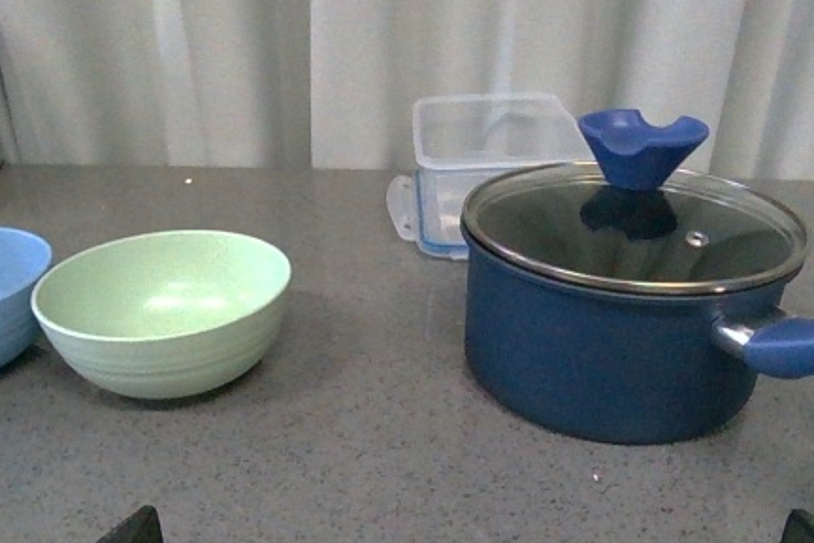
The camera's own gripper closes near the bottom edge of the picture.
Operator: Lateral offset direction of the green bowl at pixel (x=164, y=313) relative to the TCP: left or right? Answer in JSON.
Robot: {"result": "left"}
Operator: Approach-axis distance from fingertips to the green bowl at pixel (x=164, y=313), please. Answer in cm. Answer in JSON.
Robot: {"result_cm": 32.5}
